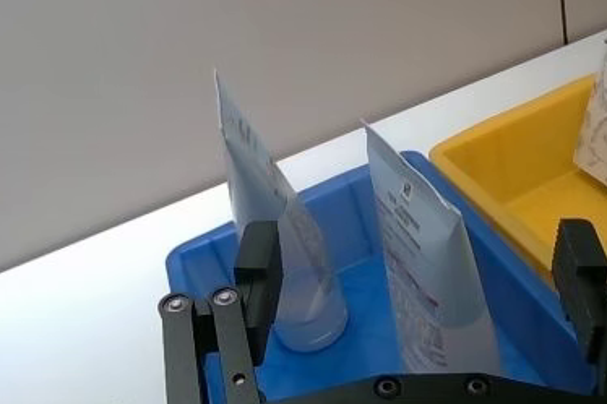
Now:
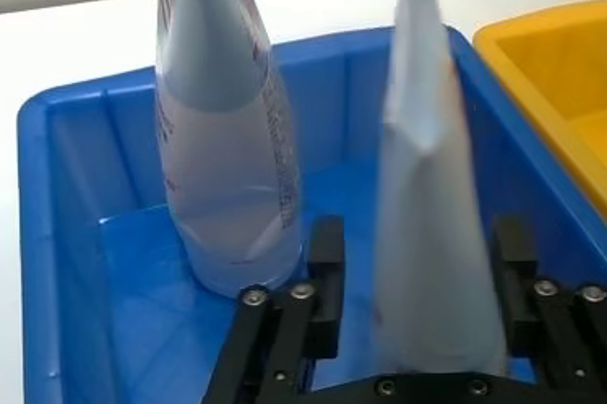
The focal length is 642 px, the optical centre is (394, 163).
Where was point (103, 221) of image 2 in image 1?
hidden
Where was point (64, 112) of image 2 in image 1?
[190, 256]
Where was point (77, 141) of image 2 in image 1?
[200, 273]
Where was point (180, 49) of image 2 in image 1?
[239, 200]
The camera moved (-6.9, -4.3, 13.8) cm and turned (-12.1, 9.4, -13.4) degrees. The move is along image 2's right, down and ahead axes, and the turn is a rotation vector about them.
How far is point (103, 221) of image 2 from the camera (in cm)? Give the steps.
Same point in image 1: hidden, so can't triangulate
Depth by eye ≈ 27.4 cm
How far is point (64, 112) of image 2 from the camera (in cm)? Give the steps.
Same point in image 1: (190, 256)
Lens distortion: small
Without the rotation = (190, 256) rotated by (12.1, -9.4, 13.4) degrees = (66, 56)
Disparity in y = 56 - 112 = -56 px
Pixels from centre = 56 - 163 = -107 px
Depth = (focal length · move down - pixels from centre · move ahead) / disparity = (642 · (-4.3) - (-107) · 13.8) / (-56) = (-2760.6 - (-1476.6)) / (-56) = -1284 / (-56) = 22.9 cm
